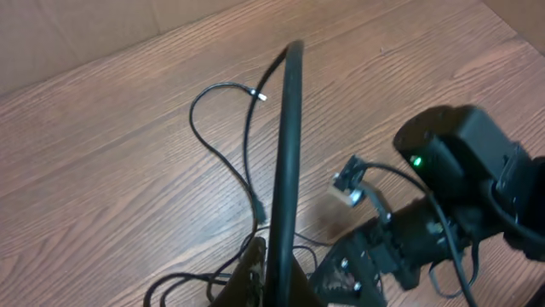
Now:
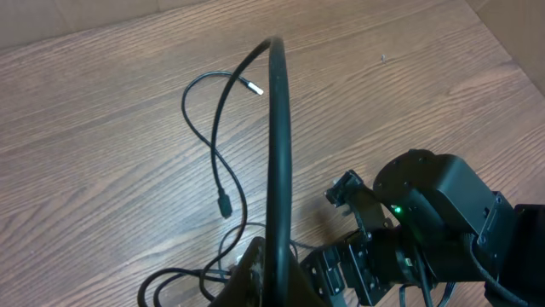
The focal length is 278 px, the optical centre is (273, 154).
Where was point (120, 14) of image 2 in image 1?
[124, 41]
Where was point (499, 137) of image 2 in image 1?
[512, 114]
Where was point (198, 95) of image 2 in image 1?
[205, 108]
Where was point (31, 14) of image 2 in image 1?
[46, 52]
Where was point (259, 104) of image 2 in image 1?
[264, 109]
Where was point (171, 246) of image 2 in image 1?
[193, 254]
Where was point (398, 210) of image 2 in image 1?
moved
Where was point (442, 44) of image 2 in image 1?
[441, 29]
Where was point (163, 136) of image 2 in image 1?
[175, 150]
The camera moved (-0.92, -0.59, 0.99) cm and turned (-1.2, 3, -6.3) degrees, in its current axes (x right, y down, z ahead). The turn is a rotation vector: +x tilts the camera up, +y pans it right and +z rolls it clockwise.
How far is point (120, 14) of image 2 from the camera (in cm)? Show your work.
Match in image 1: (124, 41)
Lens distortion: small
With the camera's turn undone = (124, 41) rotated by (1.2, -3, 6.3) degrees = (118, 14)
Disparity in x = 118 - 120 = -2 px, too small to triangulate
Depth ≈ 46.5 cm
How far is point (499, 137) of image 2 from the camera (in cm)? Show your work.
Match in image 1: (512, 114)
Lens distortion: small
With the camera's turn undone = (512, 114) rotated by (1.2, -3, 6.3) degrees = (491, 135)
Disparity in x = 491 - 499 = -8 px, too small to triangulate
Depth ≈ 59.2 cm
